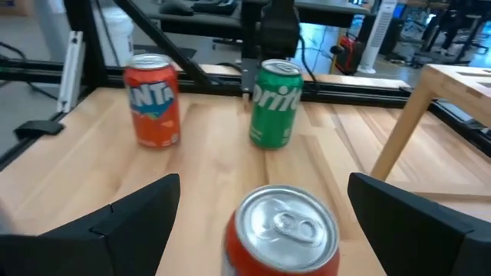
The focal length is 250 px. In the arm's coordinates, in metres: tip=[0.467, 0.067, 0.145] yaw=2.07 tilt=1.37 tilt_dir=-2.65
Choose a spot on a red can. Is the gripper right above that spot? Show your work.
Red can: pixel (283, 229)
Spot straight below the gripper: (259, 230)
Gap right in the picture ≈ 0.013 m
Gap up in the picture ≈ 0.000 m
Picture right, in the arm's axes = (cos(yaw), sin(yaw)) = (cos(2.07), sin(2.07)) = (-0.479, 0.878)
Picture up, in the arm's axes = (-sin(yaw), cos(yaw)) = (-0.878, -0.479)
Move = gap right × picture right + gap up × picture up = 0.013 × (-0.479, 0.878) + 0.000 × (-0.878, -0.479) = (-0.006, 0.011) m
Target = tip + move = (0.467, 0.067) + (-0.006, 0.011) = (0.461, 0.078) m
Distance to move = √((-0.006)² + 0.011²) = 0.013 m
Lined up (within 0.02 m)? 0.013 < 0.02, so yes
